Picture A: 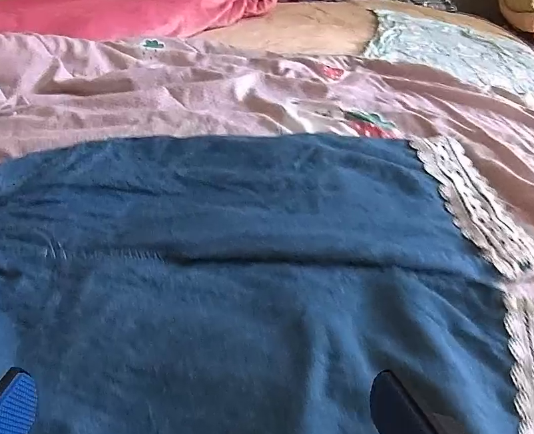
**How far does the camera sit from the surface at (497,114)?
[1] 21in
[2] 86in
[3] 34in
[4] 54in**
[1] 21in

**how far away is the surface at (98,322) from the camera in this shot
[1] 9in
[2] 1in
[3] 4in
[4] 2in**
[1] 9in

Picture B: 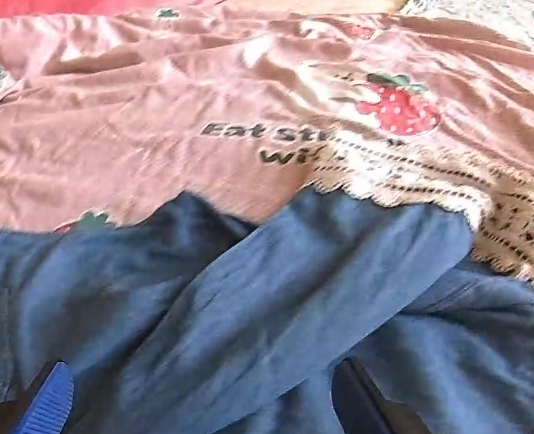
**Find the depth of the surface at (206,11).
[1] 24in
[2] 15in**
[1] 24in

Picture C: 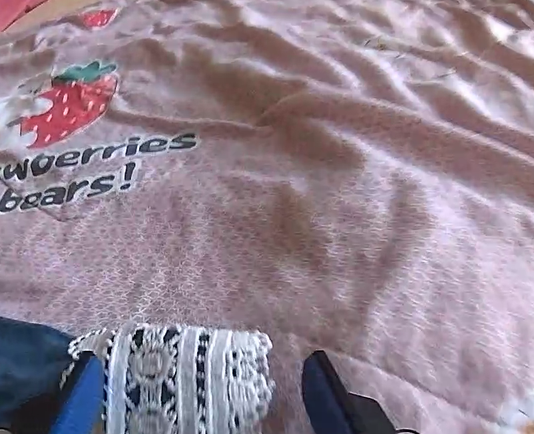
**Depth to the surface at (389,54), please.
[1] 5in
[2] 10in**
[2] 10in

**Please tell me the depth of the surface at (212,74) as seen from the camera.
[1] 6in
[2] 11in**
[2] 11in

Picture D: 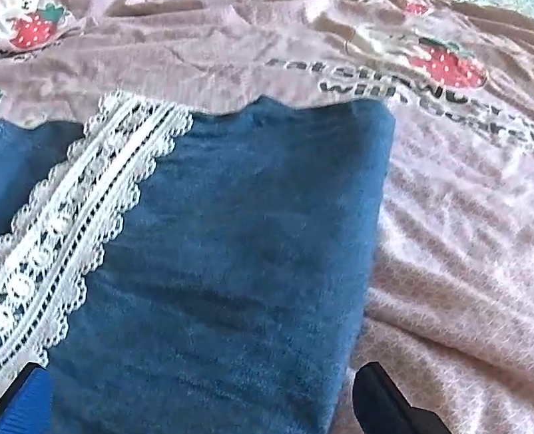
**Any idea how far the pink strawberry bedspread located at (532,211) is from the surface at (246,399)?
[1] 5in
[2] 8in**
[2] 8in

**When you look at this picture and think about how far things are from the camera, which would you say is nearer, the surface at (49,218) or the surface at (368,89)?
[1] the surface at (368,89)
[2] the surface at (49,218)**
[2] the surface at (49,218)

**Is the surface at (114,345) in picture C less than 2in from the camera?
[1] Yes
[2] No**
[2] No

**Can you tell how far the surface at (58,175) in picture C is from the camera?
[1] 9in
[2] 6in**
[1] 9in

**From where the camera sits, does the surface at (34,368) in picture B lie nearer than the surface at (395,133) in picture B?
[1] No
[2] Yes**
[2] Yes

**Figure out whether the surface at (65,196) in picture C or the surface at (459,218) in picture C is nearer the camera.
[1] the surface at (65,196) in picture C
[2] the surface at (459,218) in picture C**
[2] the surface at (459,218) in picture C

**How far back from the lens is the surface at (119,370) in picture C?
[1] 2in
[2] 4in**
[2] 4in

